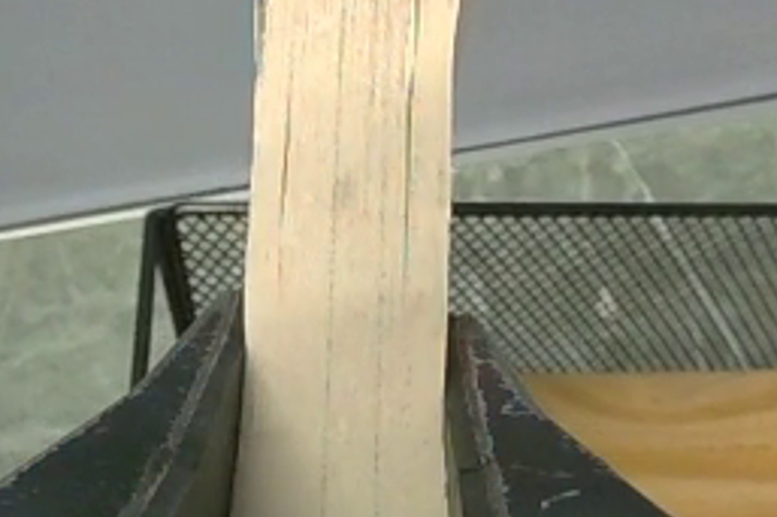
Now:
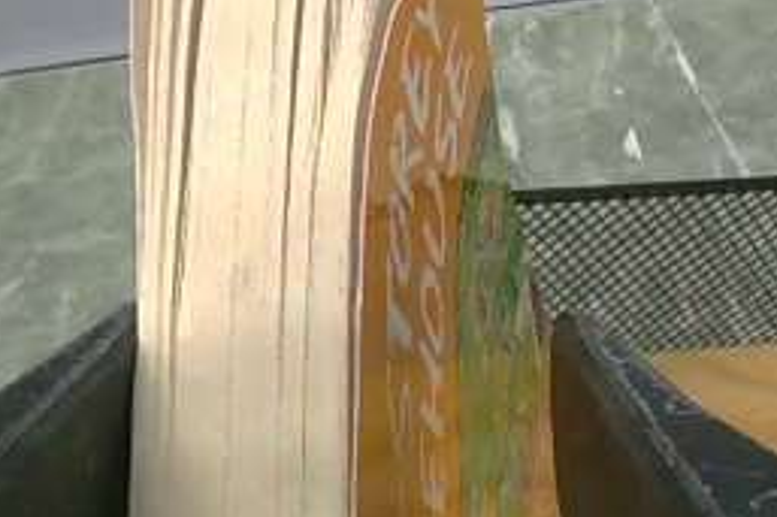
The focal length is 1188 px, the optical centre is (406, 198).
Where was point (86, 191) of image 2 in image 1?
[26, 380]
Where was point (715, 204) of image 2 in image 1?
moved
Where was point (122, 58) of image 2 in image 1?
[58, 220]
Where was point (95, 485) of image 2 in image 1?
on the gripper
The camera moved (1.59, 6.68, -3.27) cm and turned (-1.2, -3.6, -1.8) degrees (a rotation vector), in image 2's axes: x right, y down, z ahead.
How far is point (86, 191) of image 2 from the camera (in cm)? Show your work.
Same point in image 1: (26, 380)
Lens distortion: small
Corrected for the turn = (26, 380) rotated by (1.2, 3.6, 1.8) degrees = (103, 341)
Parallax in y = 341 - 191 = 150 px
Pixels from centre = 341 - 198 = 143 px
Depth = (focal length * move down - pixels from centre * move ahead) / parallax = (1188 * 6.68 - 143 * (-3.27)) / 150 = (7935.84 - (-467.61)) / 150 = 8403.45 / 150 = 56.0 cm
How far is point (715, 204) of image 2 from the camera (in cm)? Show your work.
Same point in image 1: it moved, so can't triangulate
Depth ≈ 29.1 cm
